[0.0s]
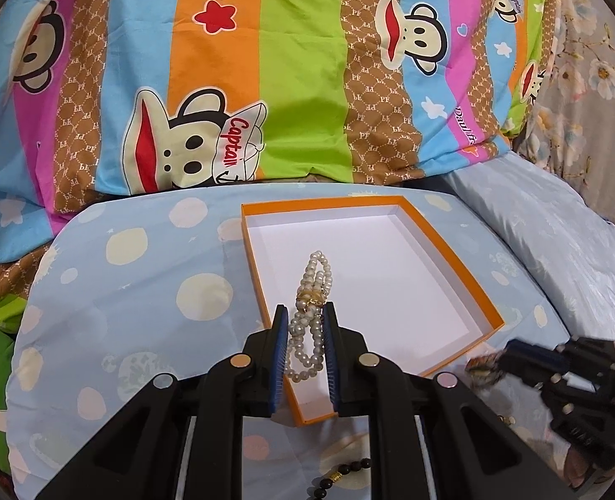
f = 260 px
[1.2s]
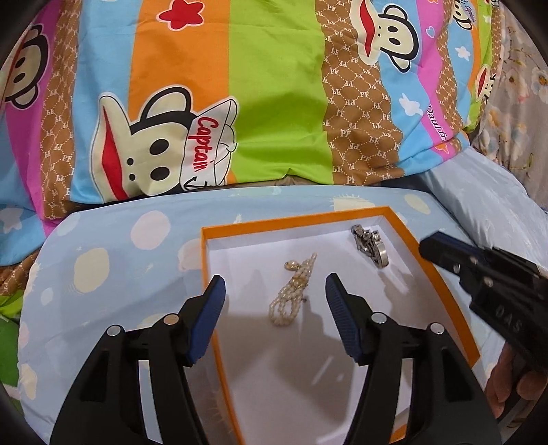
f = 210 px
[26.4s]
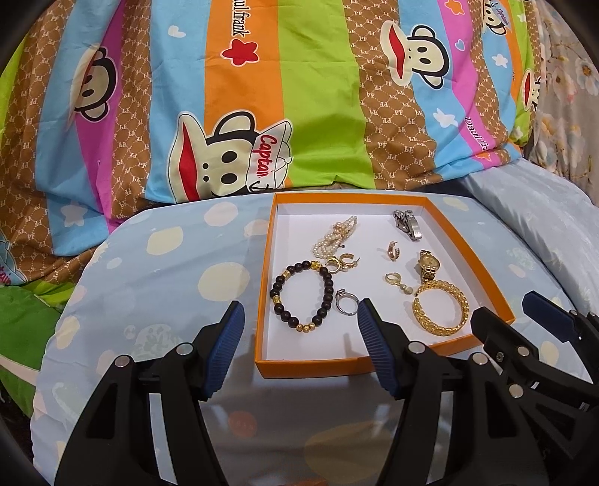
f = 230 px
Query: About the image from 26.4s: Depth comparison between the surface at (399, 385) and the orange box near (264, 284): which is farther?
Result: The orange box near (264, 284).
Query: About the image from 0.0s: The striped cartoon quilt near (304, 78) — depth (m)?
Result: Maybe 0.324 metres.
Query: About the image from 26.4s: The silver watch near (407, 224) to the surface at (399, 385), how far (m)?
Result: ~0.225 metres
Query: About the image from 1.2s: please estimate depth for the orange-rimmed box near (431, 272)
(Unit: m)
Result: Estimated at 0.164 metres.
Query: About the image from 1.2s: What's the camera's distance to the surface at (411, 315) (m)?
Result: Around 0.156 metres.
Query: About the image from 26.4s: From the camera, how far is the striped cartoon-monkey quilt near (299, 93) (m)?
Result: Maybe 0.331 metres.
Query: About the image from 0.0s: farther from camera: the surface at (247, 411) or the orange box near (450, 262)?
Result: The farther one is the orange box near (450, 262).
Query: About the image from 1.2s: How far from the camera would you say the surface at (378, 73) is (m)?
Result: About 0.289 metres.
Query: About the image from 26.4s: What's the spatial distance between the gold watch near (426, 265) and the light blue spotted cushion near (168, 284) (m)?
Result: Estimated: 0.253 metres.
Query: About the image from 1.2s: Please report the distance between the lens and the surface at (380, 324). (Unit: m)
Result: Close to 0.068 metres.
